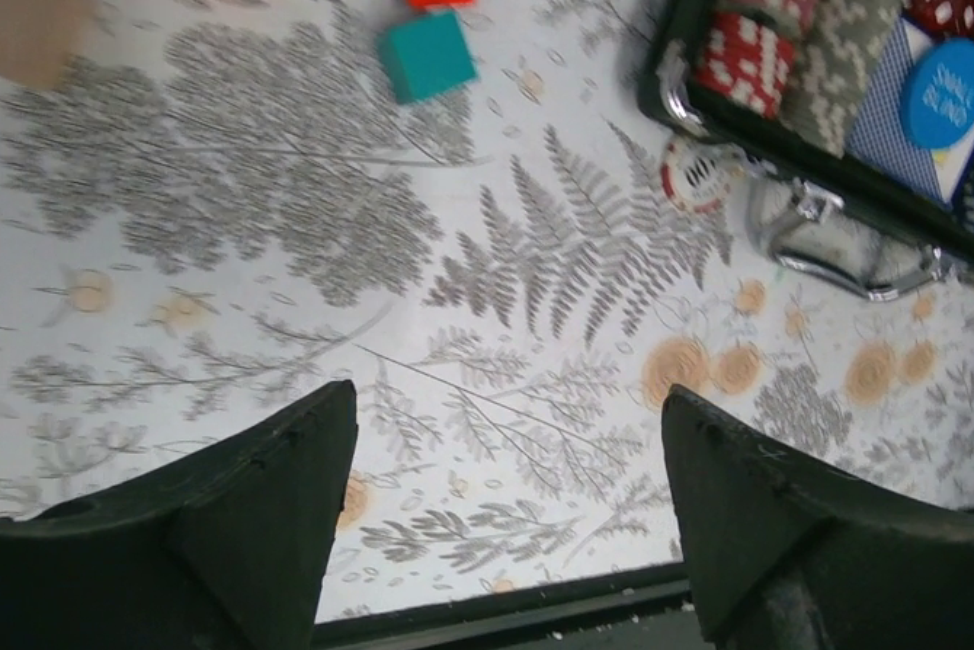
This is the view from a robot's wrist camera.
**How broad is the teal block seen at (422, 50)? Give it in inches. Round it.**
1

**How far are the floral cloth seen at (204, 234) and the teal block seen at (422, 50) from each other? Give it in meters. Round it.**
0.10

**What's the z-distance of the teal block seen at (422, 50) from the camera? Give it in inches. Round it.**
8

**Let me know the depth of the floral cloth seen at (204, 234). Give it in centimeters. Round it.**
22

